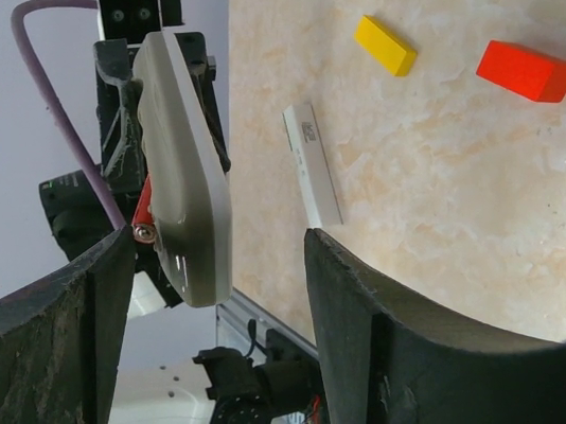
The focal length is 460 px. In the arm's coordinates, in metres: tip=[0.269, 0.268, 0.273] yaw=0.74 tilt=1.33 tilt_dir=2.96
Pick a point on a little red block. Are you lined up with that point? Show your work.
Little red block: at (526, 71)
Spot straight below the gripper: (219, 235)
Offset right in the image ≈ -0.055 m, ignoring height (the point only appears right of the landing spot because of the viewpoint)
Offset up in the image ≈ 0.088 m
Image right, in the arm's axes = (cos(yaw), sin(yaw)) = (cos(0.74), sin(0.74)) = (0.738, 0.674)
Image up, in the arm's axes = (-sin(yaw), cos(yaw)) = (-0.674, 0.738)
Move = offset right * image right + offset up * image up = -0.055 * (0.738, 0.674) + 0.088 * (-0.674, 0.738) = (-0.100, 0.028) m
New position = tip + move = (0.269, 0.268) + (-0.100, 0.028) = (0.169, 0.296) m
Distance to move = sqrt((-0.100)^2 + 0.028^2) = 0.104 m
Lined up (within 0.02 m)? 0.104 >= 0.02, so no
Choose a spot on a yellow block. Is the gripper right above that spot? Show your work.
Yellow block: at (388, 48)
Spot straight below the gripper: (219, 235)
Offset right in the image ≈ -0.191 m, ignoring height (the point only appears right of the landing spot because of the viewpoint)
Offset up in the image ≈ 0.139 m
Image right, in the arm's axes = (cos(yaw), sin(yaw)) = (cos(0.74), sin(0.74)) = (0.738, 0.674)
Image up, in the arm's axes = (-sin(yaw), cos(yaw)) = (-0.674, 0.738)
Move = offset right * image right + offset up * image up = -0.191 * (0.738, 0.674) + 0.139 * (-0.674, 0.738) = (-0.235, -0.026) m
New position = tip + move = (0.269, 0.268) + (-0.235, -0.026) = (0.034, 0.242) m
Distance to move = sqrt((-0.235)^2 + (-0.026)^2) = 0.236 m
Lined up (within 0.02 m)? 0.236 >= 0.02, so no
